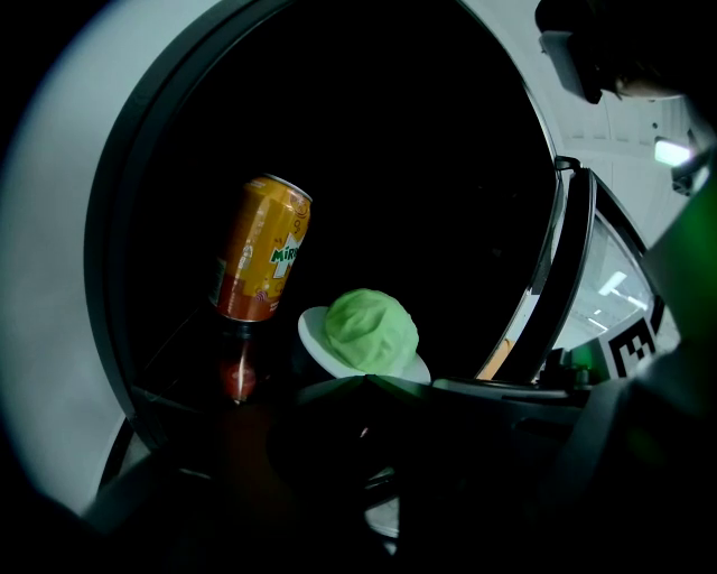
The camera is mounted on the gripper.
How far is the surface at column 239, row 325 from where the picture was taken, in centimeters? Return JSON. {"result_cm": 11.0}
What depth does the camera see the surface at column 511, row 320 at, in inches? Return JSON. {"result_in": 7.0}
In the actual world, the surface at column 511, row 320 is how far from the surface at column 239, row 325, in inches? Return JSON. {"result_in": 11.8}
